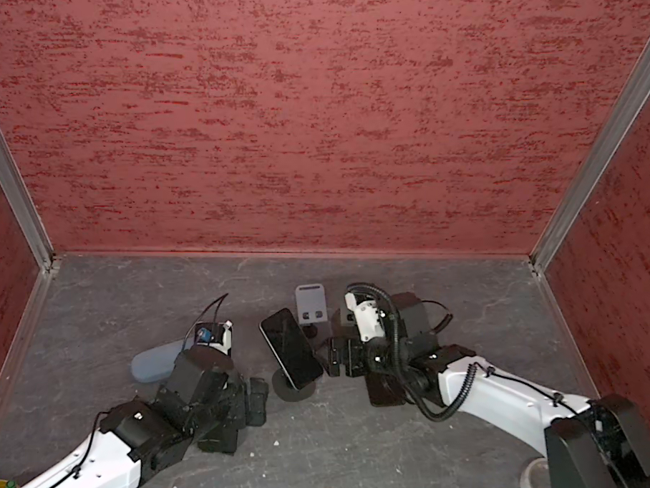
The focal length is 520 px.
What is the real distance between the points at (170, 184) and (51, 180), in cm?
25.2
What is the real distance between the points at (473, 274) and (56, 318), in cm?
94.6
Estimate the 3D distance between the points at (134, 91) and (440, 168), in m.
0.621
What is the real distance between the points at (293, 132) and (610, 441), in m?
0.736
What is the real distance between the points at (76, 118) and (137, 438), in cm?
70.2
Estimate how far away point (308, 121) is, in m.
0.986
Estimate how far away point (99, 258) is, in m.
1.233
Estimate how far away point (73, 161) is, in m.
1.068
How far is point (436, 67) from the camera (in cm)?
90.5
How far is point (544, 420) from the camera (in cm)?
51.5
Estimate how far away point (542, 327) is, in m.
1.116
